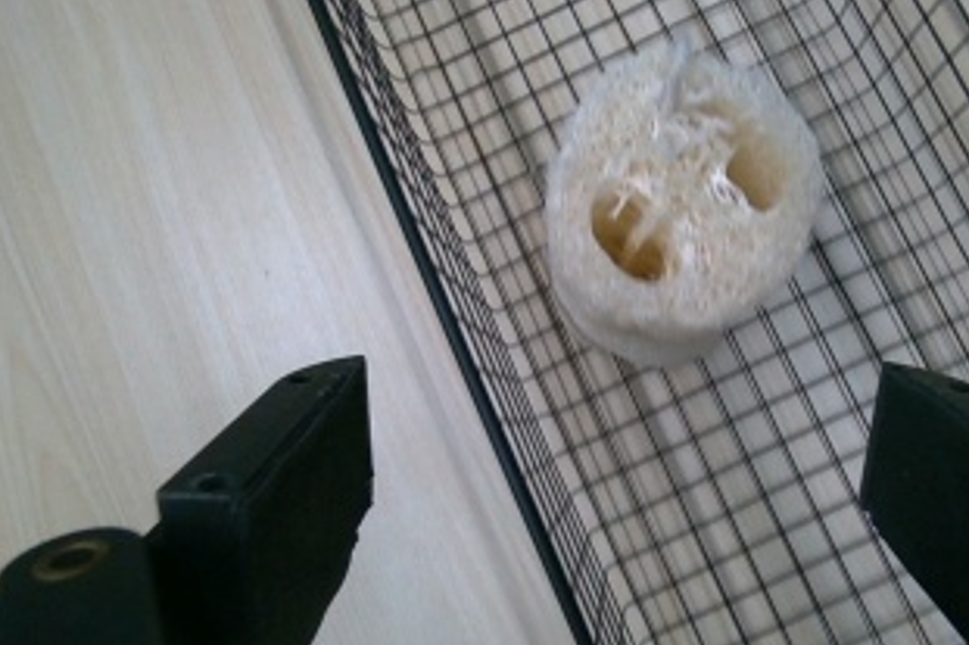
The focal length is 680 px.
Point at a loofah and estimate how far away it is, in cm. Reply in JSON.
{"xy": [687, 169], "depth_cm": 14.8}
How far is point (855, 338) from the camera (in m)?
0.220
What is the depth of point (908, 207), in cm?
22.2
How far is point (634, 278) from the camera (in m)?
0.153
